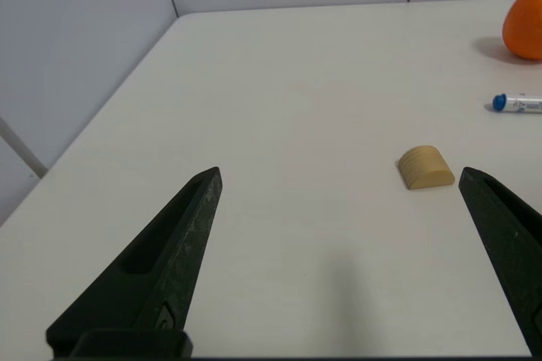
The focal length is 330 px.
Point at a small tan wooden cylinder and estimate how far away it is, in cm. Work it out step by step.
Pixel: (425, 170)
Edge pixels: (404, 180), (444, 160)
Apparent size = sqrt((444 - 404)^2 + (180 - 160)^2) = 45 px
Real size ≈ 3.3 cm
Depth = focal length * real size / apparent size = 330 * 3.3 / 45 = 24.2 cm
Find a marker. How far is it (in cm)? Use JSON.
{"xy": [512, 102], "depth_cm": 30.1}
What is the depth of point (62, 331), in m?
0.061
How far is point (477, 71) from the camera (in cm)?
37.1
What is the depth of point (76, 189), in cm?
27.0
